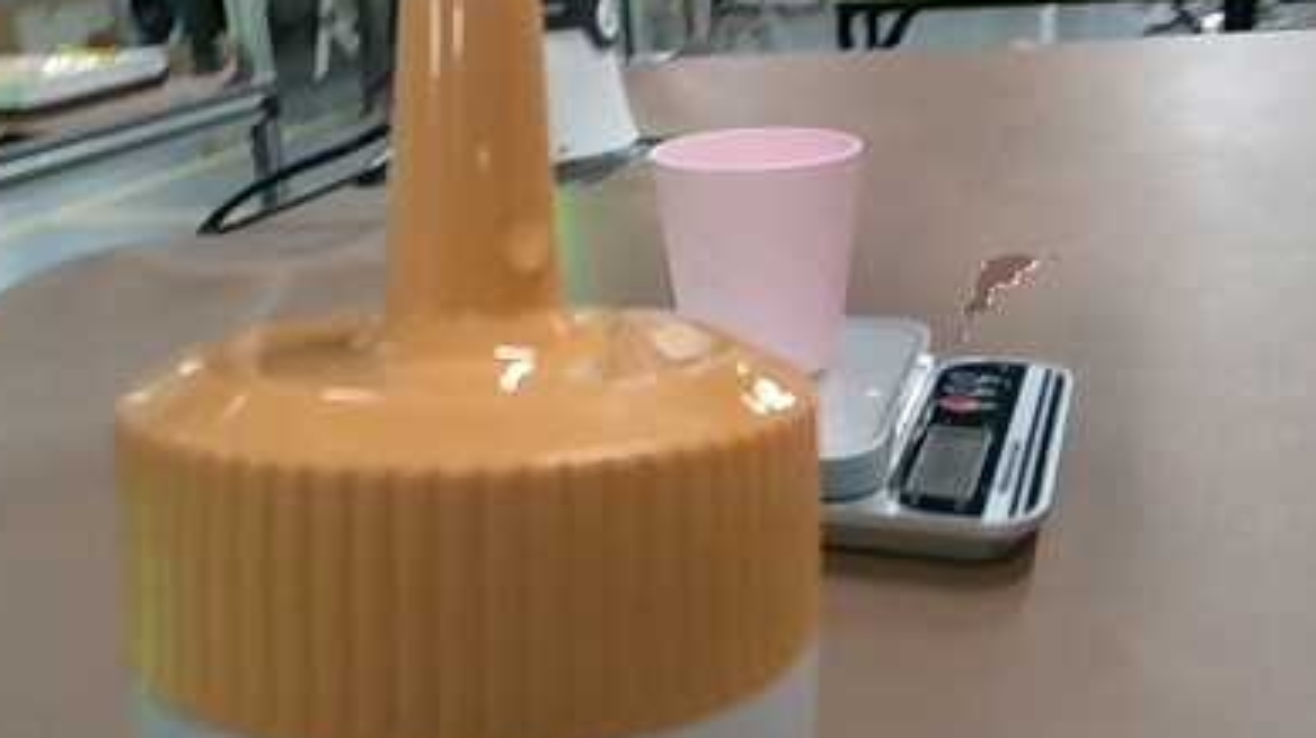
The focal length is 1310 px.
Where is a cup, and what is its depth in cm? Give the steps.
Position in the image: (756, 204)
Edges: (665, 238), (851, 253)
Apparent size = √((851 − 665)² + (253 − 238)²) = 187 px
Real size ≈ 6.7 cm
Distance from the camera = focal length × real size / apparent size = 1310 × 6.7 / 187 = 46.9 cm
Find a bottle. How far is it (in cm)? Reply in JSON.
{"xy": [471, 550], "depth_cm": 7.5}
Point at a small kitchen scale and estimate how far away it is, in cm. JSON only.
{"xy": [935, 441], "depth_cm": 46.0}
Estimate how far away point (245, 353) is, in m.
0.09
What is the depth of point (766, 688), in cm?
8.6
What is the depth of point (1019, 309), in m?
0.65
